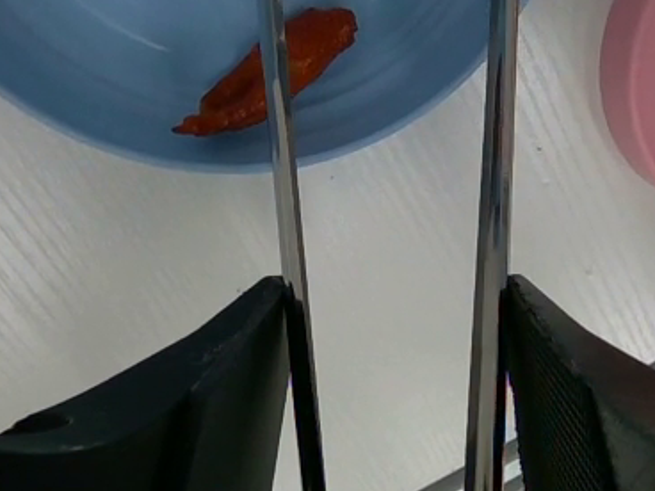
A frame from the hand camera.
the spot at (113, 445) z-depth (centimetres) = 6.5
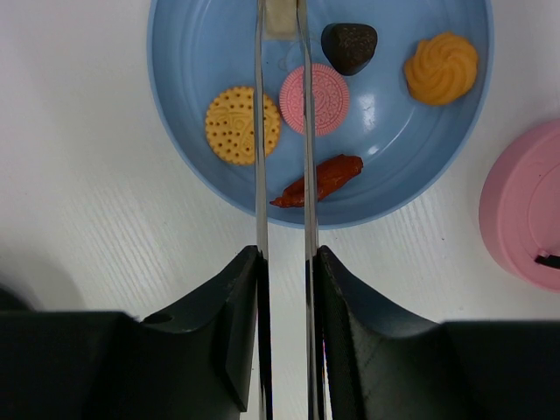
the spot at (156, 211) z-depth (centimetres) = 23.6
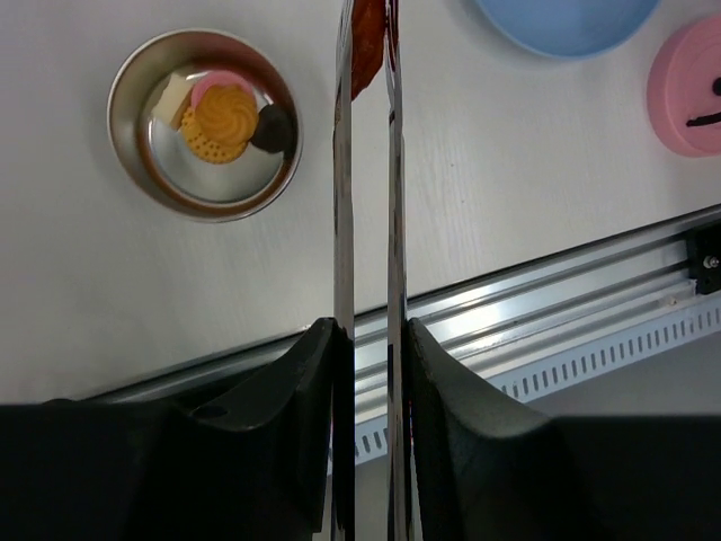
the spot at (648, 321) z-depth (centimetres) = 44.7
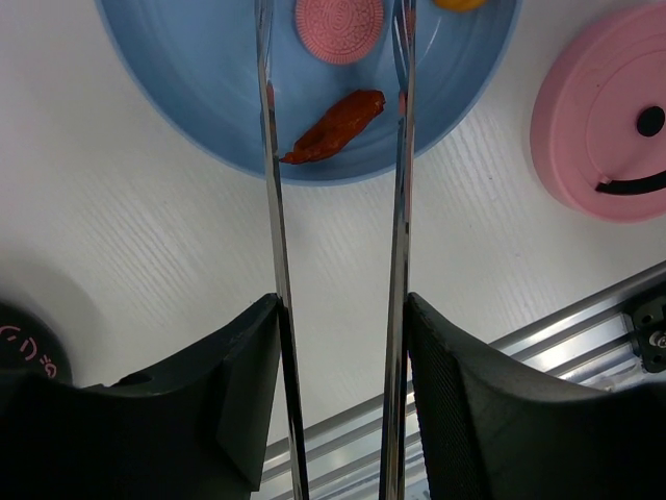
the spot at (497, 139) z-depth (centimetres) = 24.4
